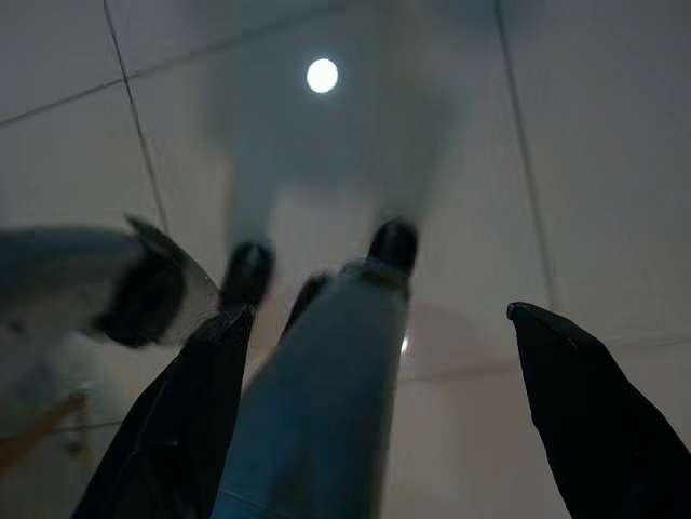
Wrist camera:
In terms of distance to the camera, which is greater: point (x=542, y=266) or point (x=204, y=395)?
point (x=542, y=266)
Quick one: point (x=204, y=304) or point (x=209, y=211), which is farther out from the camera?
point (x=209, y=211)
Distance from point (x=542, y=266) to point (x=501, y=17), in centimeters? Leave out the unit.
33.7
Please tell me the depth of point (x=501, y=17) as seen from the camera. (Unit: centimeters) Leave out the unit.
58.0
How far from the camera would you say point (x=230, y=338) is, in centimeters? Leave out the unit.
9.4
Guess how far point (x=516, y=323) is from the lens. (Unit: centimeters) Leave out the unit.
11.1
